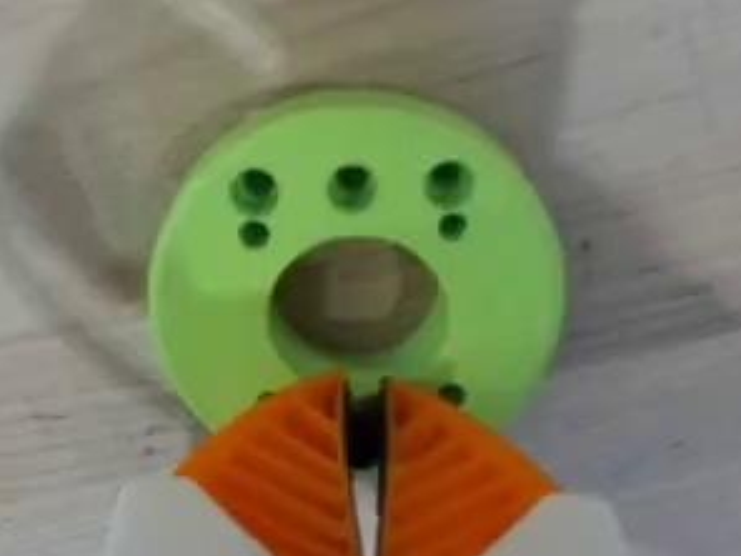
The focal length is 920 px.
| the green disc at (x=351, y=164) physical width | 84 mm |
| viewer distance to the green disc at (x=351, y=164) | 178 mm |
